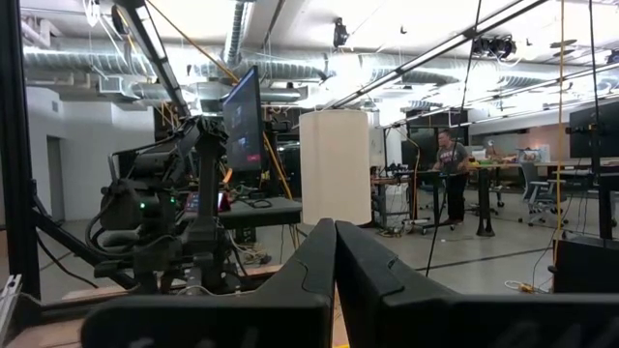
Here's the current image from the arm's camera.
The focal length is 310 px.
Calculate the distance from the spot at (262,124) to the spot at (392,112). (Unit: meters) 3.98m
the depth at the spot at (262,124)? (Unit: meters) 1.17m
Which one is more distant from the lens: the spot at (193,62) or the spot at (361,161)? the spot at (193,62)
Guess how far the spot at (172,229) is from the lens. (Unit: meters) 0.54m
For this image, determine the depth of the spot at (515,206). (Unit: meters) 4.32m
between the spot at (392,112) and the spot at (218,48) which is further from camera the spot at (392,112)
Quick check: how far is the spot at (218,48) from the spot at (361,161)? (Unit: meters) 3.98m
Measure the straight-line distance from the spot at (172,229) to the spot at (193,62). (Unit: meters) 4.01m
